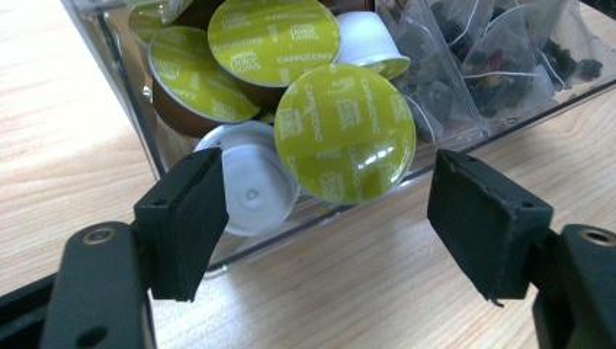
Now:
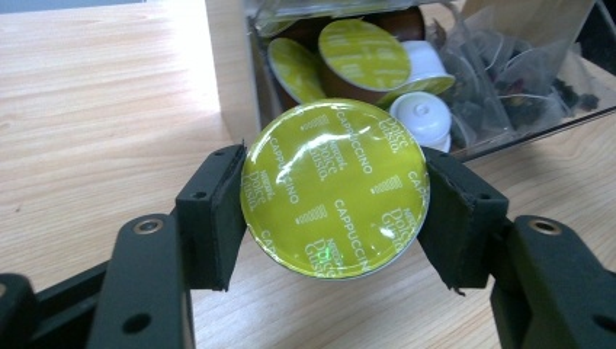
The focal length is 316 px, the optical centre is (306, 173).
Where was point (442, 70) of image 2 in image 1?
[394, 50]
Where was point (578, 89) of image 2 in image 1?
[576, 54]
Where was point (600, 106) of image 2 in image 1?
[603, 75]
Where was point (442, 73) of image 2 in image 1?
[394, 54]
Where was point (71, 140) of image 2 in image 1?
out of view
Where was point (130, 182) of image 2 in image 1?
[40, 210]
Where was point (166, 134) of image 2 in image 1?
[88, 145]
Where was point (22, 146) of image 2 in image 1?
out of view
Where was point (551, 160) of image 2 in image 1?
[545, 139]
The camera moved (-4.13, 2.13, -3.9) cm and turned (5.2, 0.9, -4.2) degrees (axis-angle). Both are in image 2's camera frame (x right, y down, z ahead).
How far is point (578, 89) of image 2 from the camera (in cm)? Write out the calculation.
Same point in image 1: (576, 54)
Lens distortion: small
Corrected for the turn = (576, 54) rotated by (-5.2, -0.9, 4.2) degrees = (567, 106)
Disparity in y = 106 - 89 = 17 px
Pixels from centre = 106 - 173 = -67 px
Depth = (focal length * move down - pixels from centre * move ahead) / disparity = (316 * 2.13 - (-67) * (-3.9)) / 17 = (673.08 - 261.3) / 17 = 411.78 / 17 = 24.2 cm
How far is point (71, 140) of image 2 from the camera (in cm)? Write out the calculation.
Same point in image 1: out of view, so can't triangulate
Estimated depth ~ 24.5 cm
